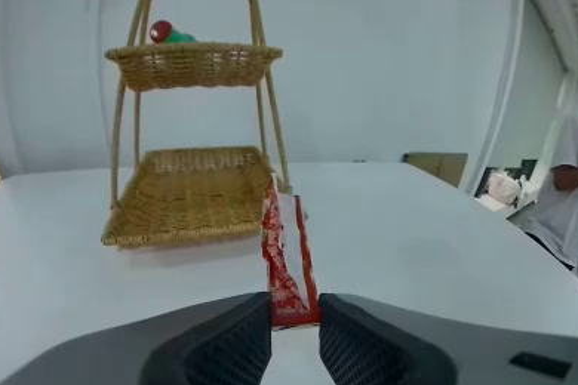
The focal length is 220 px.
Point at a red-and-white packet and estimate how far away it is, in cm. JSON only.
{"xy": [285, 249], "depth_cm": 12.1}
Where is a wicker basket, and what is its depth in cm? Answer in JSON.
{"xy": [183, 194], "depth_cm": 32.6}
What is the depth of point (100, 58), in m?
0.39
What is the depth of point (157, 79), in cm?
17.9
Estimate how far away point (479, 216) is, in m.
0.40
